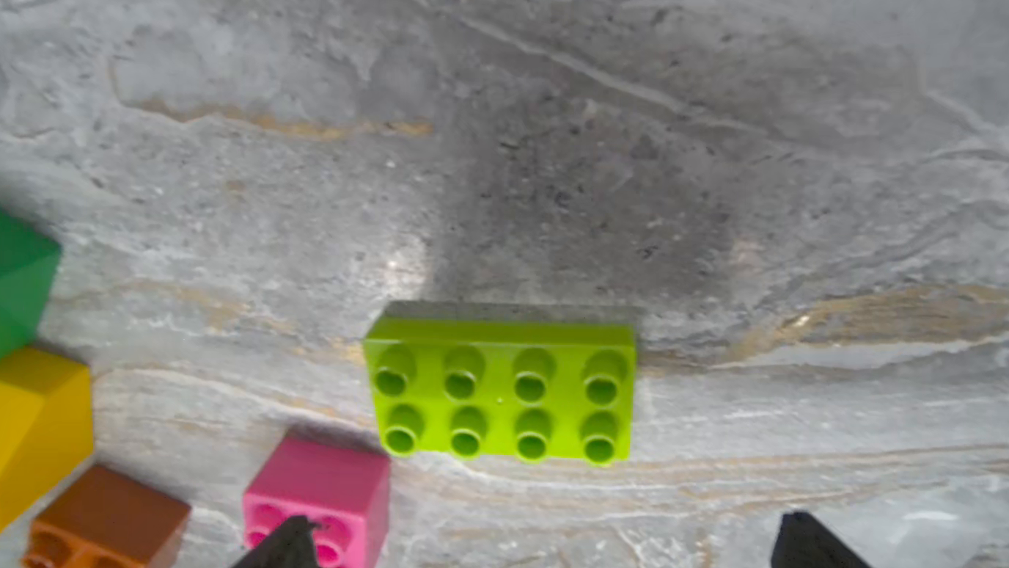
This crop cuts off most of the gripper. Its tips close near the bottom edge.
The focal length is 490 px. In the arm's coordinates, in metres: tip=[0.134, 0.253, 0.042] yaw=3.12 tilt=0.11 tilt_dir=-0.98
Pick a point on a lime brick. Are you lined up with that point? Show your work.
Lime brick: at (479, 387)
Spot straight below the gripper: (563, 441)
Offset right in the picture ≈ -0.019 m
Offset up in the picture ≈ 0.016 m
Picture right, in the arm's axes = (cos(yaw), sin(yaw)) = (cos(3.12), sin(3.12)) = (-1.000, 0.022)
Picture up, in the arm's axes = (-sin(yaw), cos(yaw)) = (-0.022, -1.000)
Move = offset right × picture right + offset up × picture up = -0.019 × (-1.000, 0.022) + 0.016 × (-0.022, -1.000) = (0.019, -0.016) m
New position = tip + move = (0.134, 0.253) + (0.019, -0.016) = (0.153, 0.237) m
Length of the move = √(0.019² + (-0.016)²) = 0.025 m
Lined up (within 0.02 m)? 0.025 ≥ 0.02, so no
